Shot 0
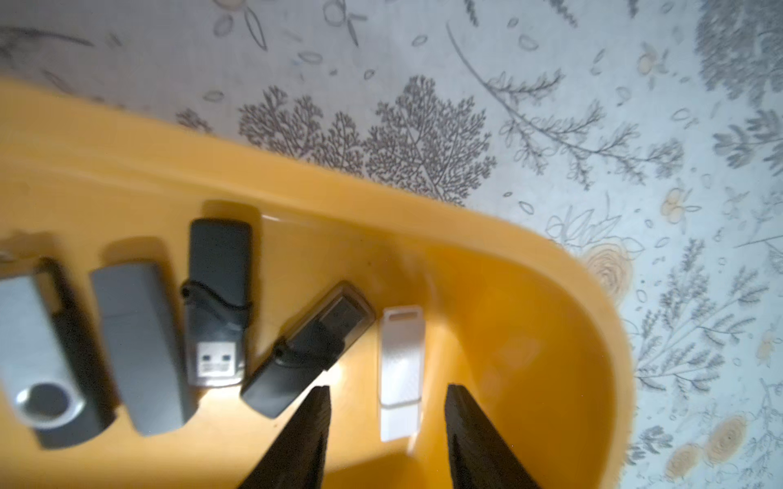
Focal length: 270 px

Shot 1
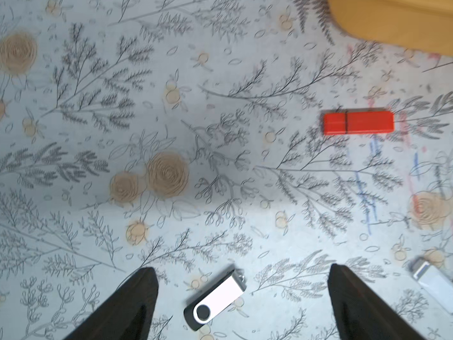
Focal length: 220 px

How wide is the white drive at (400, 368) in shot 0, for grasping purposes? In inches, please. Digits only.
0.7
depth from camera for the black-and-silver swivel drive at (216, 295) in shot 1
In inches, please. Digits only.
7.0
